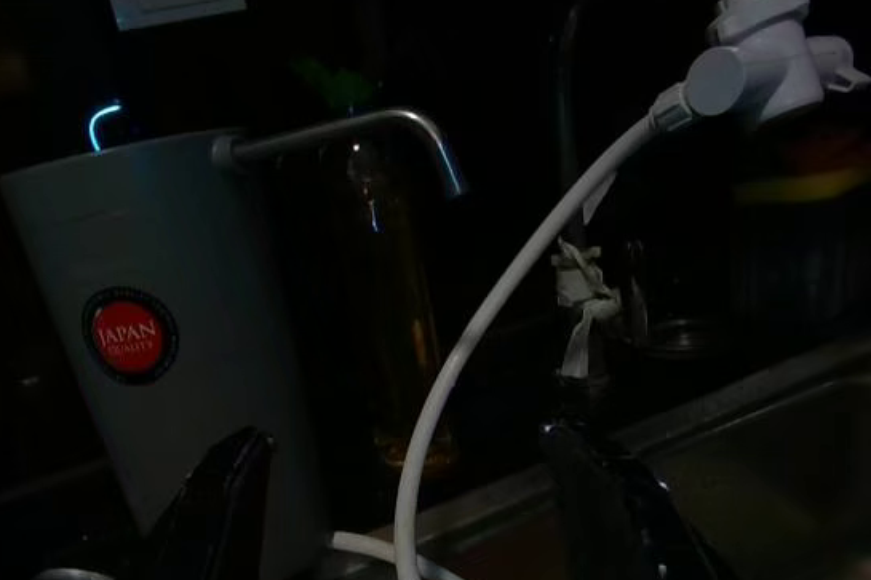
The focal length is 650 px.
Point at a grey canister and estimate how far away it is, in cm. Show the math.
Position in the image: (176, 347)
Opposite edges: (87, 401), (287, 320)
Apparent size = √((287 − 87)² + (401 − 320)²) = 216 px
Physical size ≈ 10.5 cm
Distance from the camera = focal length × physical size ÷ apparent size = 650 × 10.5 ÷ 216 = 31.6 cm
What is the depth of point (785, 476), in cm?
50.4
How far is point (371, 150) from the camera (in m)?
0.39
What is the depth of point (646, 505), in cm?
8.0
